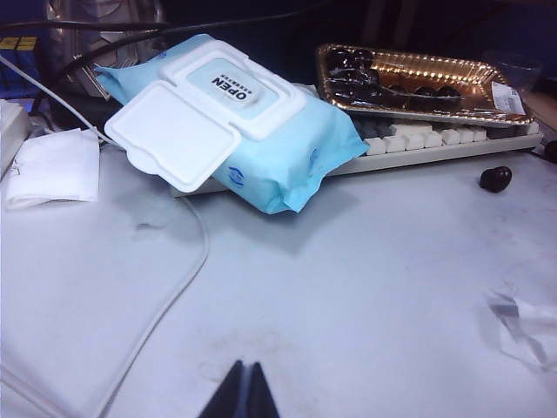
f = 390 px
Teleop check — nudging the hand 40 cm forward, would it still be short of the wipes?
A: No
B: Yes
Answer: A
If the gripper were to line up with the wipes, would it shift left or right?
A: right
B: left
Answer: A
